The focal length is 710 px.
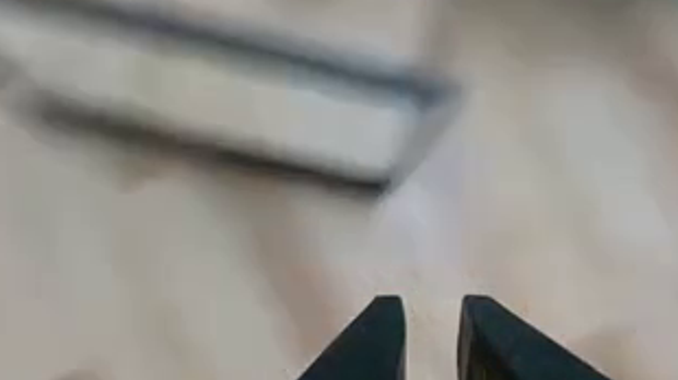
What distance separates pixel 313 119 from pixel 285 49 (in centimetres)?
14.0

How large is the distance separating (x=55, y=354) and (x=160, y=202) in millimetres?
98

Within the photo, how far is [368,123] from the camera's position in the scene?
0.364 m

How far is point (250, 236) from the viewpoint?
0.396 metres

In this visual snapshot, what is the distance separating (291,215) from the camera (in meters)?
0.400

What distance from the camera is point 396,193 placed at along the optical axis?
0.405 meters

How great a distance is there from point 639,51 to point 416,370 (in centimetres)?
23.8

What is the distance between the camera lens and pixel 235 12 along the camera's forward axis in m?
0.373

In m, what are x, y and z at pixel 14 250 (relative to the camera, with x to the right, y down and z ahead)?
(-0.176, 0.033, 0.389)

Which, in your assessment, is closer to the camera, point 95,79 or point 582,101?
point 95,79

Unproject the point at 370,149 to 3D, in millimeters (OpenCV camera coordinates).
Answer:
(17, -20, 362)

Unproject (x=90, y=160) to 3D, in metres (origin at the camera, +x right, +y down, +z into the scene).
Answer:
(-0.138, -0.016, 0.401)

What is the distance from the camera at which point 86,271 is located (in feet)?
1.274

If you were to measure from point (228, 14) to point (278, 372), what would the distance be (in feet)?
0.630

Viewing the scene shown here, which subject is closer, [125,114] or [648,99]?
[125,114]

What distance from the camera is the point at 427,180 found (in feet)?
1.338

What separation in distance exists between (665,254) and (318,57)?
280 millimetres

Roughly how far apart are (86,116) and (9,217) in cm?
6.9

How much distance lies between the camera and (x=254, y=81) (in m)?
0.366

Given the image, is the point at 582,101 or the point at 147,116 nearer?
the point at 147,116

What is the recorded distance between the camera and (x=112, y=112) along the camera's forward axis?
366mm
